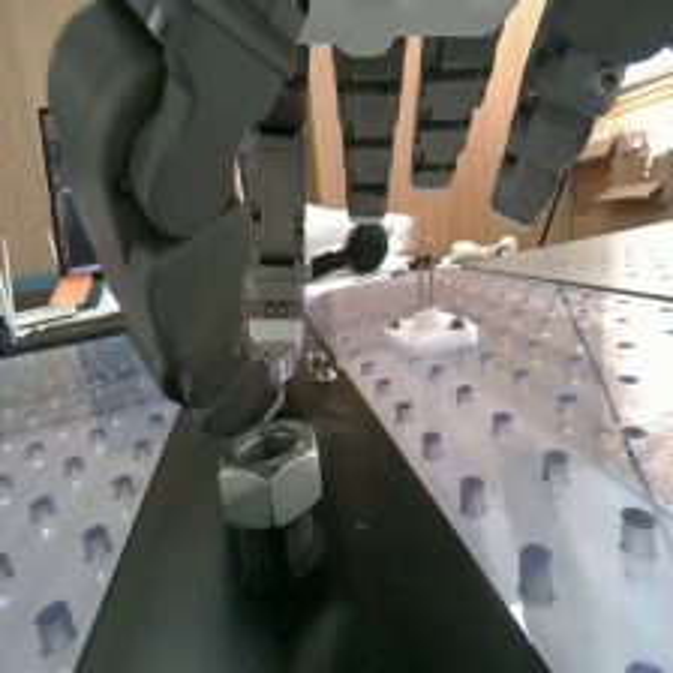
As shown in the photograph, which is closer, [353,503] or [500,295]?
[353,503]

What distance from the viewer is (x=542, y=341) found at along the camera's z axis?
0.629ft

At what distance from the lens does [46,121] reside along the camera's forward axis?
0.955 m

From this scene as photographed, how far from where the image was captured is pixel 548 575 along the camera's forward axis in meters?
0.078

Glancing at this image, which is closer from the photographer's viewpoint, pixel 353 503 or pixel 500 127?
pixel 353 503

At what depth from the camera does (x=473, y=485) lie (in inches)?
4.16

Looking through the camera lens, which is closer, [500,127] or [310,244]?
[310,244]

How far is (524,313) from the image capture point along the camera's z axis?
0.238 m

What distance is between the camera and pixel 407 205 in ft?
8.618

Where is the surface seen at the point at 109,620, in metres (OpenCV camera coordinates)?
(-0.042, 0.039, 0.073)

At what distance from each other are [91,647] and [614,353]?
18.4cm

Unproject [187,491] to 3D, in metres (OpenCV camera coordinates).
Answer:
(-0.040, 0.031, 0.107)

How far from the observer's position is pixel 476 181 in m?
2.804

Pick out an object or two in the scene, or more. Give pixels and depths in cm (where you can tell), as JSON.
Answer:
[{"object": "dark post", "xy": [277, 551], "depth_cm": 7.5}, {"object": "hex nut", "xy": [271, 476], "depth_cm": 7.1}, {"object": "bright metal ring", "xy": [283, 359]}]

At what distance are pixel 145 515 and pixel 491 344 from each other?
15.9 cm

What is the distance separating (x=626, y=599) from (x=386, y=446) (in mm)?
58

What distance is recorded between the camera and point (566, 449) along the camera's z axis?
0.369 feet

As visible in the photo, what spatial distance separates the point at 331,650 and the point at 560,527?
5.5 cm
